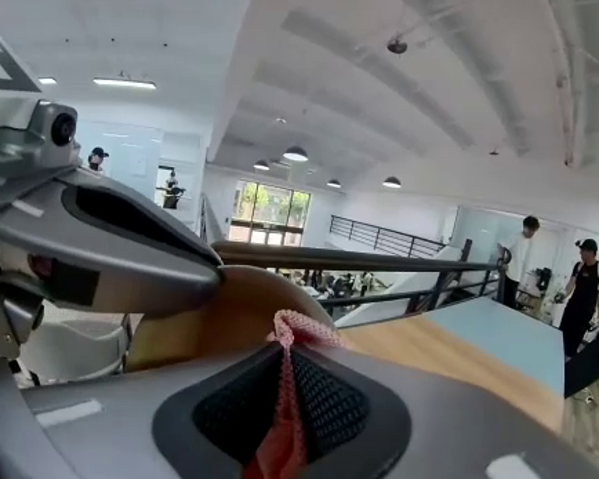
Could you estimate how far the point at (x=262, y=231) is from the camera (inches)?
306 in.
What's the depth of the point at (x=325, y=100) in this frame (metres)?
4.31 m.
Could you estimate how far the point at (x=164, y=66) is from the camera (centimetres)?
311 cm.
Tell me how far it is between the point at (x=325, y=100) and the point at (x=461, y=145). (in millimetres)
3892 mm.
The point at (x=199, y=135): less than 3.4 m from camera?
No.
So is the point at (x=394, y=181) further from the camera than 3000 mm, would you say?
Yes.
